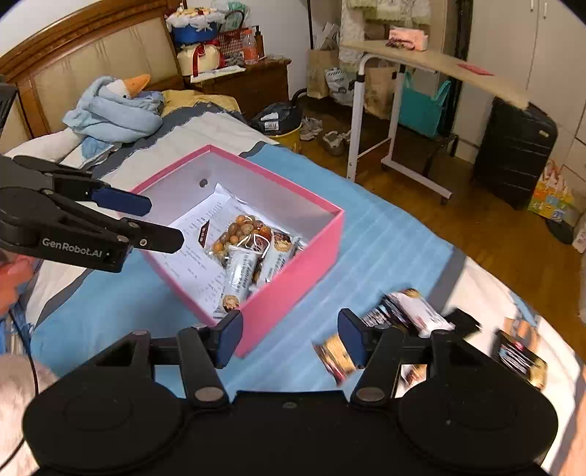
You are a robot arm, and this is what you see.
Question: Okay, the spot at pixel column 364, row 420 versus the spot at pixel column 445, row 109: which one's closer to the camera?
Answer: the spot at pixel column 364, row 420

Question: I'm trying to figure out if the spot at pixel column 115, row 313 or the spot at pixel column 453, row 175 is closer to the camera. Which?
Answer: the spot at pixel column 115, row 313

Question: The spot at pixel column 331, row 127 — depth? Give it in millimeters.
Answer: approximately 1511 millimeters

Question: Tell me how far into the scene the spot at pixel column 330, row 292 sits, measured from the camera. Give it in millimeters.
Answer: approximately 382 millimeters

Question: What depth would a depth sensor at the camera report for the spot at pixel column 128, row 289? Give it in millimeters.
Answer: approximately 404 millimeters

